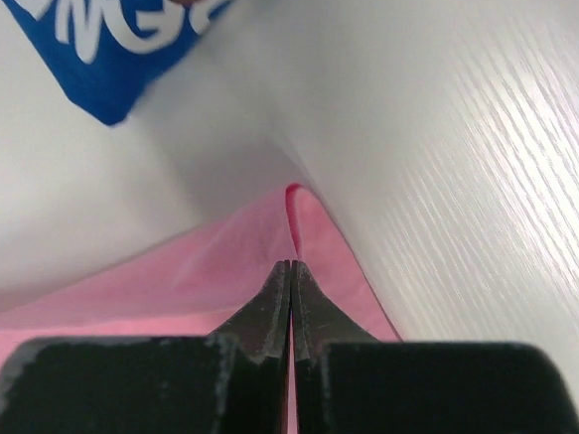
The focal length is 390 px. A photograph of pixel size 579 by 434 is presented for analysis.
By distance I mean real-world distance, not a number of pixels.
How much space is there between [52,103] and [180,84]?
0.088 m

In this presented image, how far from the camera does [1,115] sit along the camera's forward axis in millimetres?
242

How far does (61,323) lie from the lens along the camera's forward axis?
27.1 cm

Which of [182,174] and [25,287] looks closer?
[182,174]

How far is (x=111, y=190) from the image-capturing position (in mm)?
229

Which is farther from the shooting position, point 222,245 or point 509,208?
point 222,245

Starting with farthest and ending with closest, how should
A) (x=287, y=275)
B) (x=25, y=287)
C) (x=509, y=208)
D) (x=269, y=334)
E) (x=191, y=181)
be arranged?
(x=25, y=287) > (x=191, y=181) > (x=509, y=208) > (x=287, y=275) > (x=269, y=334)

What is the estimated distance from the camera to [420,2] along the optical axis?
14.9 cm

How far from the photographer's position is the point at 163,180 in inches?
8.46

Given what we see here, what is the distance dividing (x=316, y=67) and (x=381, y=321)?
0.124 metres

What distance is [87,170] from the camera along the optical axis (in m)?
0.231

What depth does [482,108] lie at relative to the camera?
15.4 cm

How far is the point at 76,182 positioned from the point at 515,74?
235 mm

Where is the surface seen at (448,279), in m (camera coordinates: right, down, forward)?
(0.074, 0.029, 0.179)

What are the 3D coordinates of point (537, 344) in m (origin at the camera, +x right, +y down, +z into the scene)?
(0.113, 0.058, 0.174)

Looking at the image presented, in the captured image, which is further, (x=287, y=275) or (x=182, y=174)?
(x=182, y=174)

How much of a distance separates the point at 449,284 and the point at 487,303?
1.9 cm

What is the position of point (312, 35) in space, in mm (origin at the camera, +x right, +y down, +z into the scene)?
(10, -77, 166)

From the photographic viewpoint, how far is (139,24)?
153 mm

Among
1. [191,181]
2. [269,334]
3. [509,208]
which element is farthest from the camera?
[191,181]

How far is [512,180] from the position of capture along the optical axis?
158mm

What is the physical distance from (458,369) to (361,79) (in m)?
0.151

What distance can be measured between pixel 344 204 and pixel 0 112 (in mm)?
219
